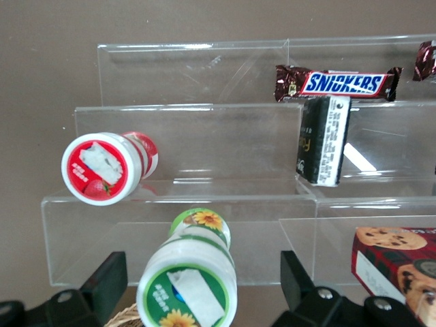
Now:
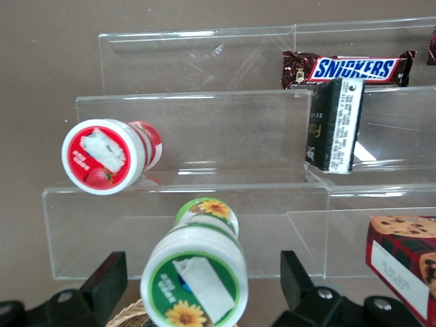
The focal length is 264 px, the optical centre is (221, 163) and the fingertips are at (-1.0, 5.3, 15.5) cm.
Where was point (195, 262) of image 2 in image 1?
[187, 274]
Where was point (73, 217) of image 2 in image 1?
[71, 225]
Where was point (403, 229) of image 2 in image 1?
[385, 241]
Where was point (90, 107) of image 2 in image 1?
[88, 117]
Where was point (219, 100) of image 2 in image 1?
[214, 112]
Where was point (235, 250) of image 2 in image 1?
[225, 262]
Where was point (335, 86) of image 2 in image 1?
[323, 103]
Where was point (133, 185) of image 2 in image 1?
[130, 195]
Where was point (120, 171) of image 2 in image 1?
[118, 183]
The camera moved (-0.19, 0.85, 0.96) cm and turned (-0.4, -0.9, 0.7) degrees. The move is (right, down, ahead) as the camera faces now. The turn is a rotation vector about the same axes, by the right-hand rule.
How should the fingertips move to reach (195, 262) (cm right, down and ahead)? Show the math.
Match in image 1: (187, 274)
Lens distortion: small
With the camera's turn undone = (187, 274) rotated by (0.4, 0.9, -0.7) degrees = (193, 272)
Shift in y = 272 - 262 = 10 px
Pixels from centre = 272 - 163 = 109 px
Depth = (focal length * move down - pixels from centre * move ahead) / shift = (264 * 0.85 - 109 * 0.96) / 10 = (224.4 - 104.64) / 10 = 119.76 / 10 = 12.0 cm
Right of the camera = (x - centre x) * depth / focal length = (195 - 221) * 12.0 / 264 = -1.2 cm
Down from the camera = (y - centre y) * depth / focal length = (262 - 163) * 12.0 / 264 = 4.5 cm
From the fingertips = (right, down, depth) - fingertips = (-1.2, 4.5, 12.0) - (-1.0, 5.3, 15.5) = (-0.2, -0.8, -3.5) cm
Between the fingers? maybe
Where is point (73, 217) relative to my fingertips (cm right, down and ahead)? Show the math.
Match in image 1: (71, 225)
Lens distortion: small
With the camera's turn undone = (71, 225) rotated by (0.4, 0.9, -0.7) degrees = (77, 224)
Shift in y = 224 - 217 = 7 px, too small to triangulate
Depth by eye ~ 21.6 cm
Right of the camera ~ -12.3 cm
Down from the camera ~ 4.5 cm
From the fingertips = (right, down, depth) - fingertips = (-12.3, 4.5, 21.6) - (-1.0, 5.3, 15.5) = (-11.3, -0.8, 6.1) cm
Between the fingers? no
